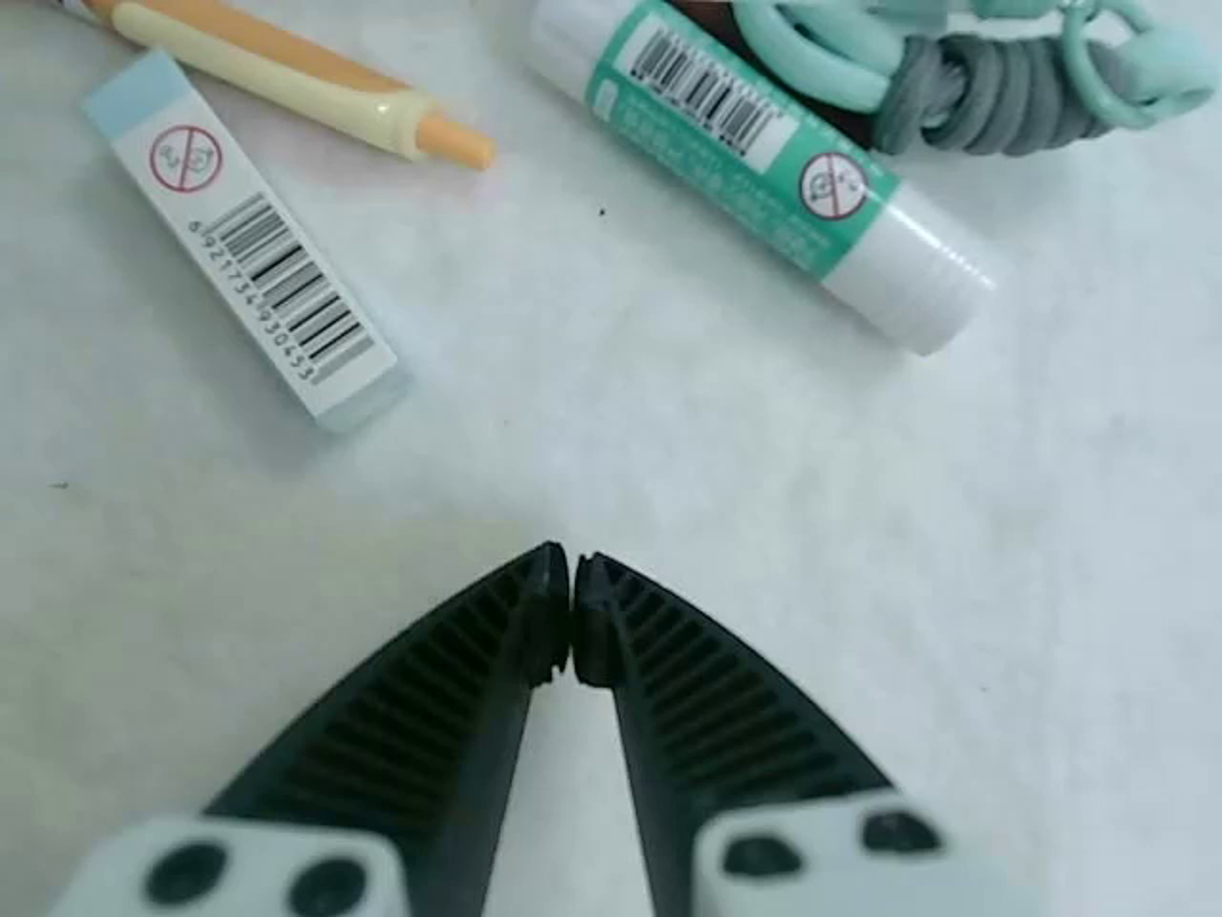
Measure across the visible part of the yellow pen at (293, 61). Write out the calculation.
Physical size ≈ 1.1 cm
Opposite edges: (275, 102), (303, 39)
Size in pixels = √((303 - 275)² + (102 - 39)²) = 69 px
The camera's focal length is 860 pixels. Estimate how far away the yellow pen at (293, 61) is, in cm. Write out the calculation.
Distance = focal length · physical size / size in pixels = 860 · 1.1 / 69 = 13.7 cm
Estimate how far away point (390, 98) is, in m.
0.14
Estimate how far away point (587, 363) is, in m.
0.14
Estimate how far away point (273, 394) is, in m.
0.14
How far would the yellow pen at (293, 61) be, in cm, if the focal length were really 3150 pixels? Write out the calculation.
Distance = focal length · physical size / size in pixels = 3150 · 1.1 / 69 = 50.2 cm
